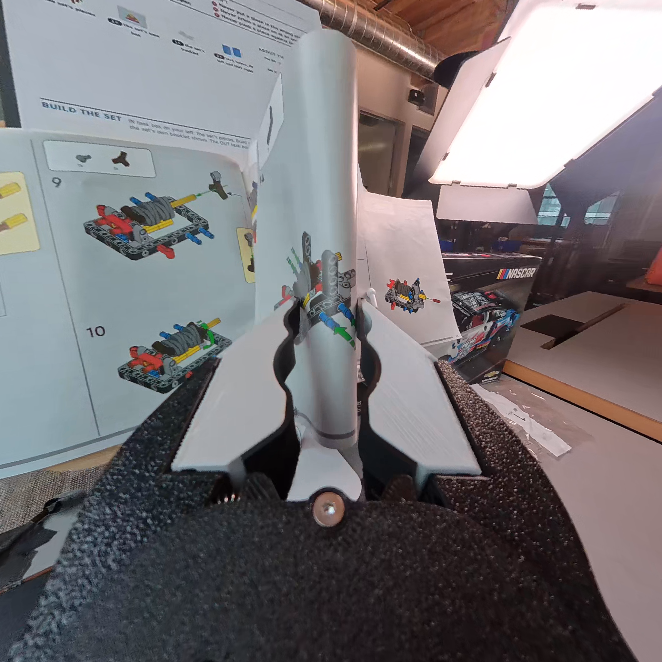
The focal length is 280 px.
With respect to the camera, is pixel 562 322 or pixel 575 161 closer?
pixel 575 161

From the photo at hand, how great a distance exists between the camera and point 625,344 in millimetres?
746

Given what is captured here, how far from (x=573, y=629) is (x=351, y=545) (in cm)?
3.2

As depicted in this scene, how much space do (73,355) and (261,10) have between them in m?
0.393

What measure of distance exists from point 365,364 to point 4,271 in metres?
0.222

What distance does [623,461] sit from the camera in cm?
40.8

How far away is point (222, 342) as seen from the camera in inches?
8.63

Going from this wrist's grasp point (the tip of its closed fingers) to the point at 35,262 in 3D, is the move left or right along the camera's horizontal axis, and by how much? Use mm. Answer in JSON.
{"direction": "left", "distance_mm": 182}

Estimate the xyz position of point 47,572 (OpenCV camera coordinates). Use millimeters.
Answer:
(-255, 217, 250)

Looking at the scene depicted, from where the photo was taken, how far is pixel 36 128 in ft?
0.604

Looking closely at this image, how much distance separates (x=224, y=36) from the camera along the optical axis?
10.67 inches

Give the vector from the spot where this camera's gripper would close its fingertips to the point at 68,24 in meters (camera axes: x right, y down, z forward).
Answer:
(-0.194, -0.212, 0.052)

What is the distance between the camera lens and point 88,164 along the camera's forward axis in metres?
0.181

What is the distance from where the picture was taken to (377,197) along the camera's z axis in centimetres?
33.0

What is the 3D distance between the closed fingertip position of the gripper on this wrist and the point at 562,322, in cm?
103.4

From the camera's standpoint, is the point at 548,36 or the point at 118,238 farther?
the point at 548,36

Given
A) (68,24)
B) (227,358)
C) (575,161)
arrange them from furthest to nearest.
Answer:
(575,161), (68,24), (227,358)

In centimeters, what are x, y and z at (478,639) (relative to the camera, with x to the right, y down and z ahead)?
(2.0, 4.2, 3.8)

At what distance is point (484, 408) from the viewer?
0.077 meters

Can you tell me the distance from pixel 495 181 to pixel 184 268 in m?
0.538

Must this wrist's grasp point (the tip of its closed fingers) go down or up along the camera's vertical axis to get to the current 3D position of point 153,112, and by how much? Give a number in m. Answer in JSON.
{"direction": "up", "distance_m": 0.161}

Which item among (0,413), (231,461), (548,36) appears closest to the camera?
(231,461)

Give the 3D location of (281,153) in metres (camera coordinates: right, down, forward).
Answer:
(-0.026, -0.093, 0.145)

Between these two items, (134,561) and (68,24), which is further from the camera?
(68,24)

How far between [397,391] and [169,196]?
0.709 ft

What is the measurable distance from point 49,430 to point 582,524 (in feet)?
1.671

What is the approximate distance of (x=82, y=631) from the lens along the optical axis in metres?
0.038
